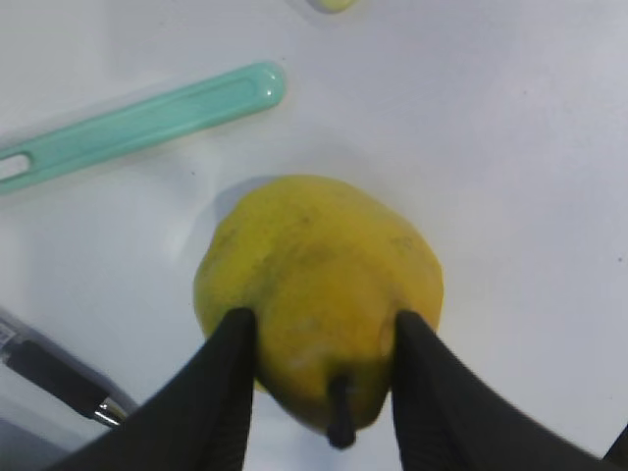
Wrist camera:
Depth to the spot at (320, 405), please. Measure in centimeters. Somewhere near 9.9 cm.
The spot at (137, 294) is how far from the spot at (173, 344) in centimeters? That's roughly 2.4 cm.
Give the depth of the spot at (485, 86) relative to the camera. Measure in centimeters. The camera is 16.5 cm from the spot at (485, 86).
